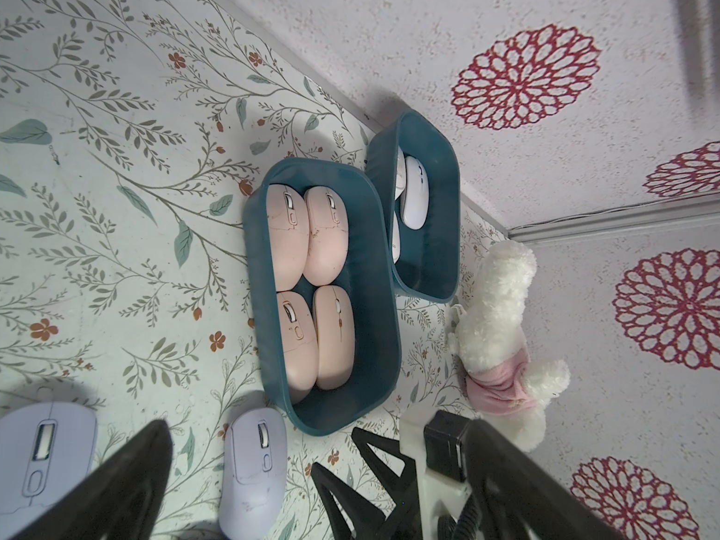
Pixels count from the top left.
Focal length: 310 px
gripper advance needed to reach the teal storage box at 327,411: 6.2 in.
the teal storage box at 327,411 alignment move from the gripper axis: 0.2 in to the right; 7.4 in down.
